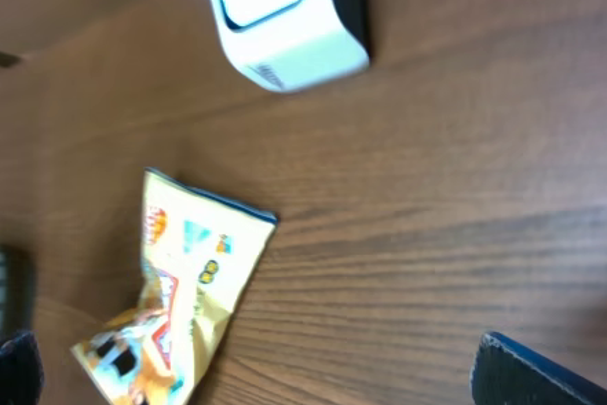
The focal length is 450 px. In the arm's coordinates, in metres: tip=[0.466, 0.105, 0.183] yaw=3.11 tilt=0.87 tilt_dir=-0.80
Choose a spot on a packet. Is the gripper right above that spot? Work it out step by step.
Packet: pixel (143, 360)
Where the gripper would land: (486, 296)
Offset right in the image ≈ -0.261 m
Offset up in the image ≈ -0.068 m
Image right, in the arm's axes = (cos(yaw), sin(yaw)) = (cos(3.11), sin(3.11)) = (-1.000, 0.032)
Image up, in the arm's axes = (-sin(yaw), cos(yaw)) = (-0.032, -1.000)
Move = offset right * image right + offset up * image up = -0.261 * (-1.000, 0.032) + (-0.068) * (-0.032, -1.000) = (0.263, 0.060) m
New position = tip + move = (0.466, 0.105) + (0.263, 0.060) = (0.729, 0.165) m
Length of the move = sqrt(0.263^2 + 0.060^2) = 0.270 m
Lined up (within 0.02 m)? 0.270 >= 0.02, so no
